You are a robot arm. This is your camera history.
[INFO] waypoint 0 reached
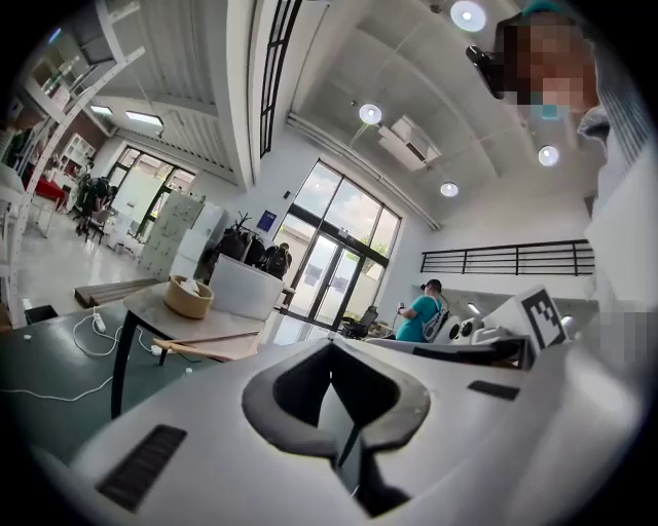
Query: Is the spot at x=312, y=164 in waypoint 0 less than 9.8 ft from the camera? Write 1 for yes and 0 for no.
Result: 0
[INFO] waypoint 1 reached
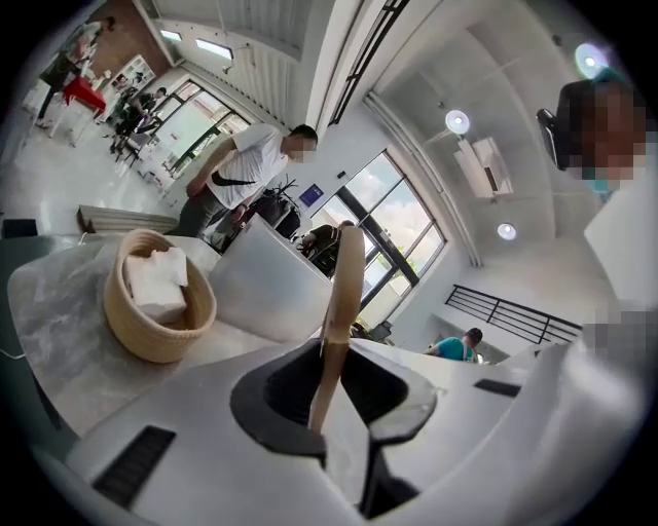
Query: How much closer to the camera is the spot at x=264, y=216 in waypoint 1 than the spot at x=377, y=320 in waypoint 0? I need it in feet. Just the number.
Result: 7.5
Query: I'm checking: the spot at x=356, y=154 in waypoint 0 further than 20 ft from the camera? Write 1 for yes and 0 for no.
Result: 0
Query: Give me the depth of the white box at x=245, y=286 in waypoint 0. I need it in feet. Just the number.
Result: 2.2
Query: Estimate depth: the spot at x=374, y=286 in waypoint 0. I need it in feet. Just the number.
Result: 16.0
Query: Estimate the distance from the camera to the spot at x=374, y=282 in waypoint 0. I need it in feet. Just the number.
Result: 16.0
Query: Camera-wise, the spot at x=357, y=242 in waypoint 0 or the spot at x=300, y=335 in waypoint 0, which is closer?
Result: spot at x=300, y=335 in waypoint 0
